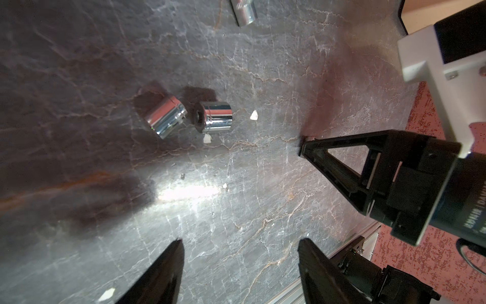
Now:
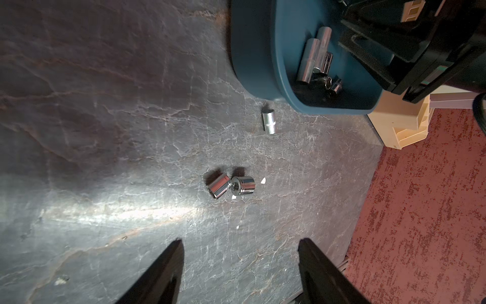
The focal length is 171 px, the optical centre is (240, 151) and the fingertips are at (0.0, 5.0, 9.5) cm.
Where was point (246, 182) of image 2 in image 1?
[214, 109]
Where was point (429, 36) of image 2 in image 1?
out of view
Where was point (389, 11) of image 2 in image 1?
out of view
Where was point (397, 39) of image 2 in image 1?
out of view
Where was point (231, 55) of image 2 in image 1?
out of view
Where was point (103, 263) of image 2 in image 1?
out of view
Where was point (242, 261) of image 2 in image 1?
[242, 230]
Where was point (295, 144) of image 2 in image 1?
[297, 57]
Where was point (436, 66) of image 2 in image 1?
out of view
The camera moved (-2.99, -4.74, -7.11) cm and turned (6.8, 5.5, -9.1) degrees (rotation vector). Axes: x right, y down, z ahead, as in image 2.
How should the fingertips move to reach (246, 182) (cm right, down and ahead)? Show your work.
Match in image 1: (214, 109)
Lens distortion: small
Corrected for the turn = (214, 109) rotated by (-6.8, -5.5, 9.1) degrees = (203, 125)
Parallax in y = 125 - 182 = -57 px
Pixels from centre = 125 - 151 = -26 px
Depth = (focal length * move down - pixels from centre * move ahead) / parallax = (171 * (-4.74) - (-26) * (-7.11)) / (-57) = (-810.54 - 184.86) / (-57) = -995.4 / (-57) = 17.5 cm
Right of the camera: about 0.6 cm
Down from the camera: about 3.0 cm
Offset = (right, down, depth) - fingertips = (0.6, 3.0, 17.5) - (0.0, 5.0, 9.5) = (0.6, -2.0, 8.0) cm
Between the fingers? no
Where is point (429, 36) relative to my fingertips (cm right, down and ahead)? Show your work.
Match in image 1: out of view, so can't triangulate
Depth by eye: about 12.8 cm
Right of the camera: about 14.2 cm
Down from the camera: about -8.1 cm
Offset = (right, down, depth) - fingertips = (14.2, -8.1, 12.8) - (0.0, 5.0, 9.5) = (14.2, -13.1, 3.3) cm
Between the fingers? no
